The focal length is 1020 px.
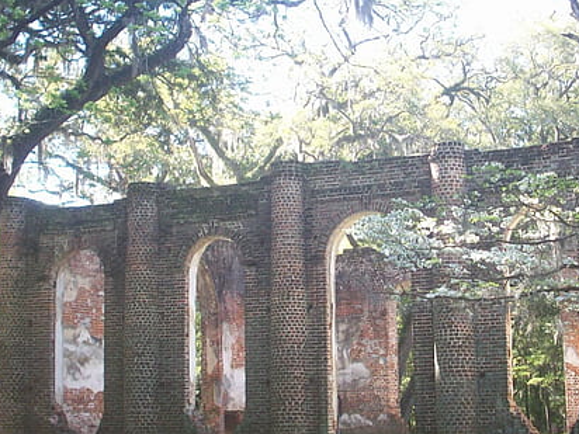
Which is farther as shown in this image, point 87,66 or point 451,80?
point 451,80

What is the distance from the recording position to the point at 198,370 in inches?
1159

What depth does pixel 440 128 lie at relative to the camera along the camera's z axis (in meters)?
27.2

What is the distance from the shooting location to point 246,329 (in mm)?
20179

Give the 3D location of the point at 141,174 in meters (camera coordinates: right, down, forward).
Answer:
(-4.16, -1.19, 28.73)

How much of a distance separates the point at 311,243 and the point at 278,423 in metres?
3.51

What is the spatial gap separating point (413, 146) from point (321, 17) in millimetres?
8068

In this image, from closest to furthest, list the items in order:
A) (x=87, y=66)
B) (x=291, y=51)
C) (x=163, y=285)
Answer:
1. (x=87, y=66)
2. (x=163, y=285)
3. (x=291, y=51)

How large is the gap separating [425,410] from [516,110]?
1290 cm

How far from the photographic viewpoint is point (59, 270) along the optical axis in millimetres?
23098

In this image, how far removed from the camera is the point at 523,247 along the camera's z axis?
1036 centimetres

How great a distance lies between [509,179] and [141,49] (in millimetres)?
6810

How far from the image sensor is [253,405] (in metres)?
20.0

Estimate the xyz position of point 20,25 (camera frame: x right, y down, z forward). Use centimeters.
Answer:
(-435, -309, 1658)

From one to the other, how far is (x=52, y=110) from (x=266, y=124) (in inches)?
407

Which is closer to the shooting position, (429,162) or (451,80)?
(429,162)

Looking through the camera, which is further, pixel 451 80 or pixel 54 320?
pixel 451 80

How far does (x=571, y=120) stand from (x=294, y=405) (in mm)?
13095

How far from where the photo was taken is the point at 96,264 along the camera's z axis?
81.5 ft

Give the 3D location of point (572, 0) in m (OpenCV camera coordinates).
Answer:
(2.74, -2.10, 9.73)

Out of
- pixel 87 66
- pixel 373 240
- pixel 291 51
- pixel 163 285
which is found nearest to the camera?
pixel 373 240

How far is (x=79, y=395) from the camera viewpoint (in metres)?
23.9

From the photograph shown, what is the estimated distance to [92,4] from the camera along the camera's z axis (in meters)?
16.7
